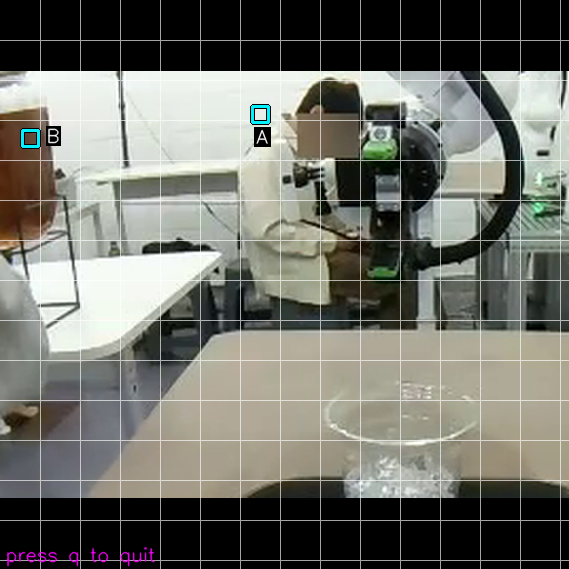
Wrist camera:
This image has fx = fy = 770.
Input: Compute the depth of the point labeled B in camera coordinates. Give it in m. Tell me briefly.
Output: Roughly 1.02 m.
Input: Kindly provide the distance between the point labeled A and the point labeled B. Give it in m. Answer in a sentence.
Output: My estimate is 2.90 m.
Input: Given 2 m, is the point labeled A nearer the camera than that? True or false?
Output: False
